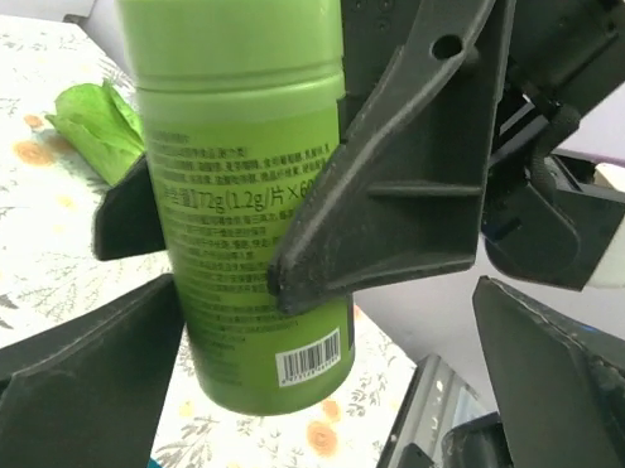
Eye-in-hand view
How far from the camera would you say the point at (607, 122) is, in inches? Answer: 21.7 inches.
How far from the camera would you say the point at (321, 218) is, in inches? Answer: 4.1 inches.
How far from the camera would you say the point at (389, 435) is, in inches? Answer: 21.4 inches.
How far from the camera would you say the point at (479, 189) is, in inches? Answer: 5.6 inches.
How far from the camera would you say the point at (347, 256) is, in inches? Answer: 4.5 inches.
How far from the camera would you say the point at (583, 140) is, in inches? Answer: 22.2 inches.
